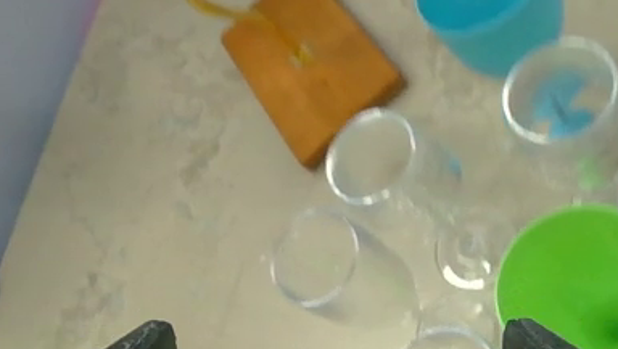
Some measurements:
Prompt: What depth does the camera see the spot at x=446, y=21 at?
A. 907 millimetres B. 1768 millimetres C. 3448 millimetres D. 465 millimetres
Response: D

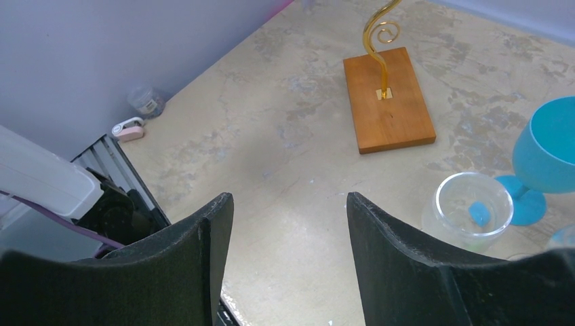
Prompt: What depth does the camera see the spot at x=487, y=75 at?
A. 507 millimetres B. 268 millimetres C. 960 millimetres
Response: A

